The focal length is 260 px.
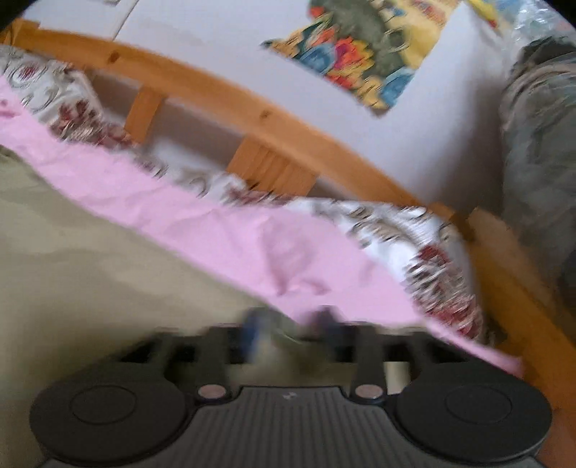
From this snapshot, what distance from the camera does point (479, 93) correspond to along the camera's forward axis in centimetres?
35.7

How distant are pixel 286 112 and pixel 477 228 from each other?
1.227 ft

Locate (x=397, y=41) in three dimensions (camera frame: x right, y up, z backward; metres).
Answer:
(0.186, 0.367, -0.334)

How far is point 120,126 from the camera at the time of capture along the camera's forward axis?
0.32 m

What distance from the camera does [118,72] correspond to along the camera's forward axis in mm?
290

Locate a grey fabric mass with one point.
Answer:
[540,144]

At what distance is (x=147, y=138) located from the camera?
361 millimetres

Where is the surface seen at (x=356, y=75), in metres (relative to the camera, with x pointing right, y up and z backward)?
(0.109, 0.294, -0.370)

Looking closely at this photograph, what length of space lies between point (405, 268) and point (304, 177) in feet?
0.68

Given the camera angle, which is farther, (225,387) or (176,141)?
(176,141)

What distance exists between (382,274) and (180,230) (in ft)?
0.59

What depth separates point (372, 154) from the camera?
0.43 metres

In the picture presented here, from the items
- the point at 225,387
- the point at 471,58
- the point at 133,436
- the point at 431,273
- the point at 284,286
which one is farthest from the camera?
the point at 471,58

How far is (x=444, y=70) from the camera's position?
1.145 feet

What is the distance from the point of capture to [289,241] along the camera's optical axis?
242 millimetres

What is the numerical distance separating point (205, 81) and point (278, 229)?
25.7cm

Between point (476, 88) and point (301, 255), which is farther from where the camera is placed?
point (476, 88)

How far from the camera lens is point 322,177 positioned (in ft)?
1.25
